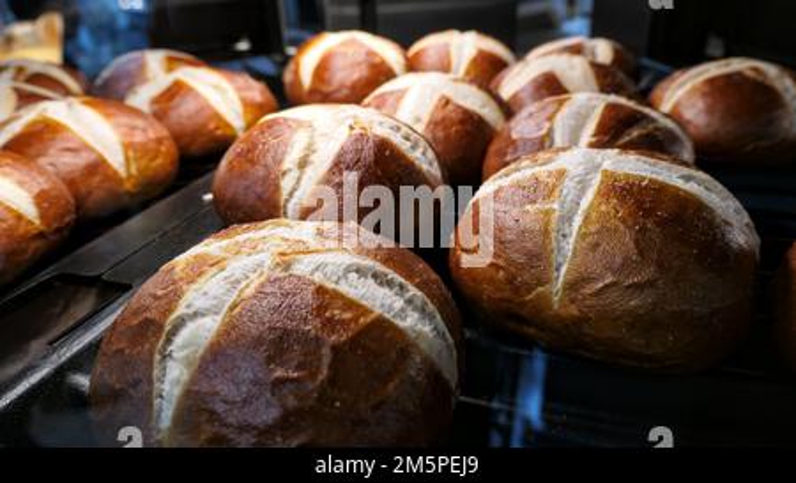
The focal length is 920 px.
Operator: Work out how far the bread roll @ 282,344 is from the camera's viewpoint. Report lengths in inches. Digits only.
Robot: 9.7
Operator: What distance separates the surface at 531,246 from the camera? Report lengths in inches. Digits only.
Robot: 11.7
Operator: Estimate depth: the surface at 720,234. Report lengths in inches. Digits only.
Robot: 11.4
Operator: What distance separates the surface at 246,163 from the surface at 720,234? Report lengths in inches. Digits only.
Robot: 7.1
